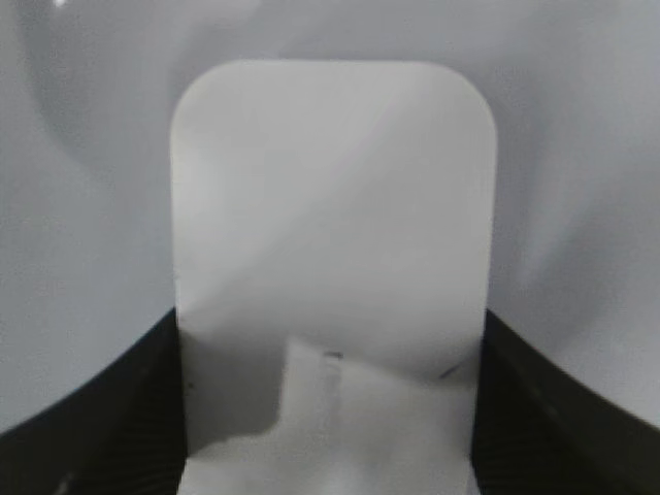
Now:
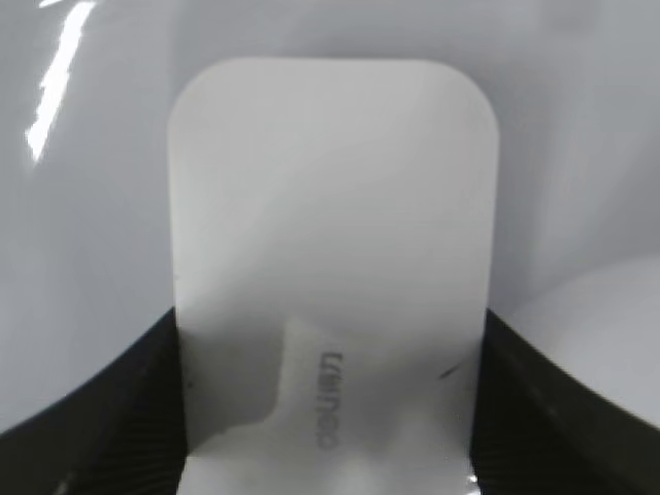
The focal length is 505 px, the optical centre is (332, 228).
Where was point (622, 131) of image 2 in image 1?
out of view
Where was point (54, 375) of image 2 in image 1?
hidden
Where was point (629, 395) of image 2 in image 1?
out of view
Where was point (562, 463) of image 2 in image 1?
on the gripper
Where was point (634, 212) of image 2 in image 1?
out of view
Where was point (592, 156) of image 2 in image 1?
out of view
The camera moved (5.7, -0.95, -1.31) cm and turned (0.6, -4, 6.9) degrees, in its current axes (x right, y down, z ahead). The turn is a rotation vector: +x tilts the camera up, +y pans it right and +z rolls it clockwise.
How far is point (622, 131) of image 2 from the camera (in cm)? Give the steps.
In image 1: out of view, so can't triangulate
Depth ≈ 12.0 cm
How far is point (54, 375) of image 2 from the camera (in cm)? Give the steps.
In image 1: hidden, so can't triangulate
Depth ≈ 15.2 cm
